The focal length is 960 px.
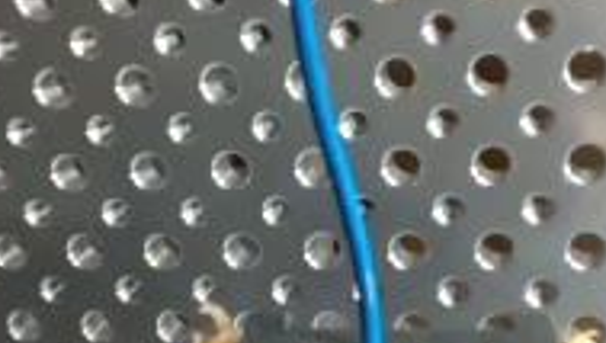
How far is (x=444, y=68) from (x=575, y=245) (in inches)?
1.98

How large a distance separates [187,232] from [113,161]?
2.4 cm

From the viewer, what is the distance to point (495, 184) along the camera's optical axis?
21.0cm

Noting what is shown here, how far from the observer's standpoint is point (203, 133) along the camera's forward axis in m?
0.22

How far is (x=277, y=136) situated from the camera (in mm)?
220

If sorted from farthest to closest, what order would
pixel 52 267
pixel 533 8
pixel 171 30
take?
pixel 52 267 > pixel 171 30 > pixel 533 8

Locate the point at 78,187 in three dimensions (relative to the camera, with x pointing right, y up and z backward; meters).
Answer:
(-0.053, -0.004, -0.237)

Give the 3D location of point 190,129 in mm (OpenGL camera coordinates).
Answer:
(-26, 9, -227)

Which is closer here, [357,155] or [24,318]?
[357,155]

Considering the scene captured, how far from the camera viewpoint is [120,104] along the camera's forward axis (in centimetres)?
22.6

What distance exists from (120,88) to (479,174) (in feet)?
0.28

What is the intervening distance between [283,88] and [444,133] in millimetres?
37

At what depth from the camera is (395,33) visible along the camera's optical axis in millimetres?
206

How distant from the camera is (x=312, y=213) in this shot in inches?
8.74

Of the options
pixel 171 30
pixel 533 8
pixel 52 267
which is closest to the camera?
pixel 533 8

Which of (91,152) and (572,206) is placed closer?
(572,206)

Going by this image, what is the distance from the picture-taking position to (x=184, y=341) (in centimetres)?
24.1

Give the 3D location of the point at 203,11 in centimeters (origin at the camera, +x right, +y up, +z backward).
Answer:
(-2.1, 3.5, -21.5)

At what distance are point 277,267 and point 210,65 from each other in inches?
1.94

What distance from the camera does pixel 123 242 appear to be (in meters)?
0.24

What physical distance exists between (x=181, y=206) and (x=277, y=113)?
0.110 ft

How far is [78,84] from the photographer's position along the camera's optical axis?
0.23 m
